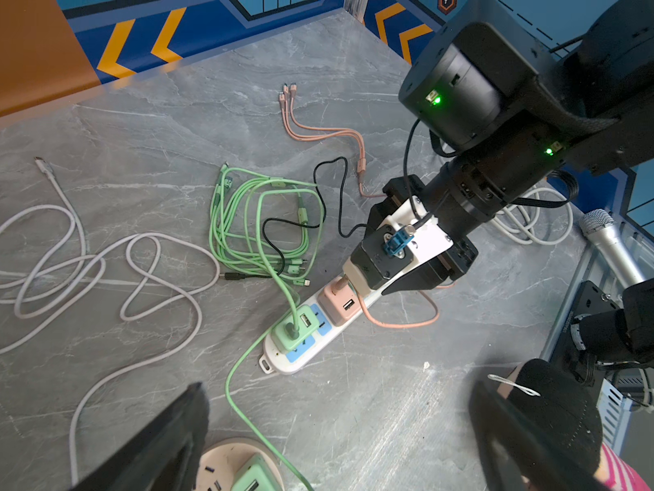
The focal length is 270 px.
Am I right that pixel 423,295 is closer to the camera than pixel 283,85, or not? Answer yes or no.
Yes
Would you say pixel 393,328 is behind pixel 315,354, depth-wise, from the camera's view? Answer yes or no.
Yes
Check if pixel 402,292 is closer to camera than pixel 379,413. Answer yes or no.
No
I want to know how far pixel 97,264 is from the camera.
325 millimeters
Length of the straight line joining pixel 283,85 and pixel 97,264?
387 millimeters
